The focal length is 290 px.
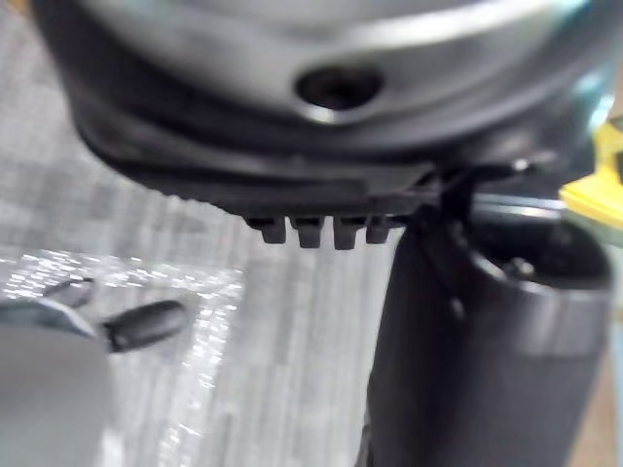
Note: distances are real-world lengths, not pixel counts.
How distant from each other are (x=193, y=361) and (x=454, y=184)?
2.099 ft

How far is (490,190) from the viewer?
0.160ft

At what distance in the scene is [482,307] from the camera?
4.4 centimetres

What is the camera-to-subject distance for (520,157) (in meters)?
0.049

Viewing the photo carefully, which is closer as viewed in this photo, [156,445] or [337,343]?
[156,445]

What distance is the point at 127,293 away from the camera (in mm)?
527

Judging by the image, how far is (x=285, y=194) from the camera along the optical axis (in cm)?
6.2

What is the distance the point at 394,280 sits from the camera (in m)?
0.061

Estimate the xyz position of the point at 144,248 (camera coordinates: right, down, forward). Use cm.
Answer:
(-33.8, -0.6, 54.6)

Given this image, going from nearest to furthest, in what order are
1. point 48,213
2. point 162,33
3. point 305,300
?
point 162,33
point 48,213
point 305,300

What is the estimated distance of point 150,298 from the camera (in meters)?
0.537

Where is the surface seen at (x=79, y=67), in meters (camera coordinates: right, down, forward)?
(-0.038, -0.028, 0.044)

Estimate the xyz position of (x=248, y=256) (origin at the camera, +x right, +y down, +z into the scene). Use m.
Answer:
(-0.168, 0.011, 0.642)

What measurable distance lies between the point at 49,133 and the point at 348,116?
698 millimetres

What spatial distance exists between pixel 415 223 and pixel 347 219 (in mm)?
43

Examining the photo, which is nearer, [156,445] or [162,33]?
[162,33]

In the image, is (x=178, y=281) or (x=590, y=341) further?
(x=178, y=281)

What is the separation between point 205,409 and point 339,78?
2.231ft

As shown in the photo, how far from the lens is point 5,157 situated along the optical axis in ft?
1.571

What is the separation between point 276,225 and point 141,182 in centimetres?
5.3

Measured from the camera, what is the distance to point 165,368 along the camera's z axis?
548mm

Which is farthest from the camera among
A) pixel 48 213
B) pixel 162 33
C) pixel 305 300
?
pixel 305 300

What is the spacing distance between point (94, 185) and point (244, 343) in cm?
41.4
